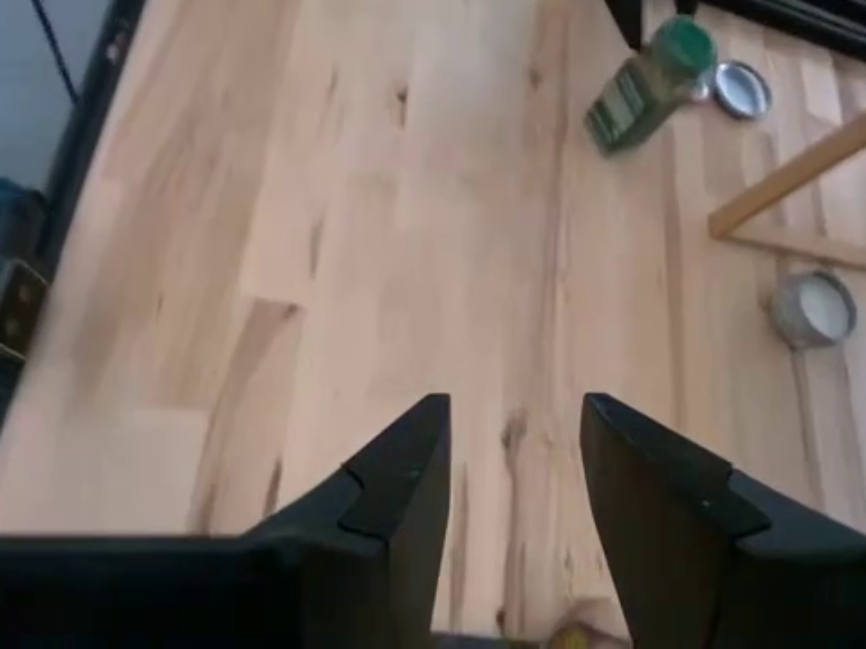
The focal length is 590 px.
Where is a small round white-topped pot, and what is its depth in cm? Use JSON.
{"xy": [814, 309], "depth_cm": 45.4}
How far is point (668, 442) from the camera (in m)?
0.082
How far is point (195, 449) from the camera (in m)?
0.324
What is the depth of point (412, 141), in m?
0.427
